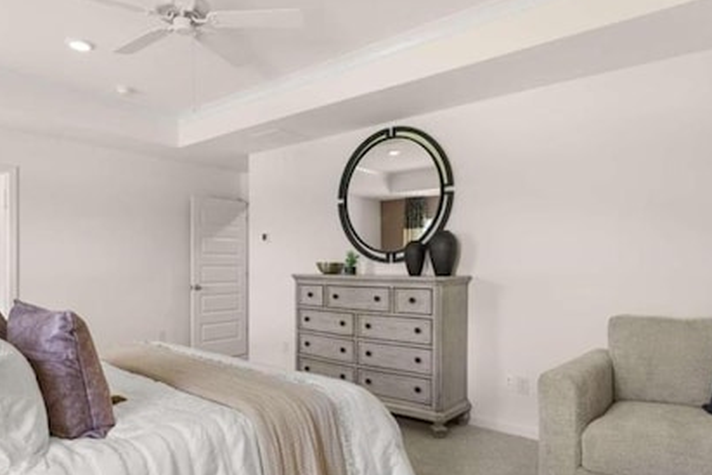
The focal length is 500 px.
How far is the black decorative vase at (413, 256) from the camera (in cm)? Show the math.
Edges: (416, 240), (413, 276)
Real size ~ 26.8 cm
Size in pixels = sqrt((416 - 413)**2 + (276 - 240)**2) = 36 px
Distance = focal length * real size / size in pixels = 500 * 26.8 / 36 = 372.2 cm
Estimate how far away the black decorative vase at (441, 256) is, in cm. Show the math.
Edges: (443, 229), (443, 276)
Real size ~ 33.5 cm
Size in pixels = 276 - 229 = 47 px
Distance = focal length * real size / size in pixels = 500 * 33.5 / 47 = 356.4 cm
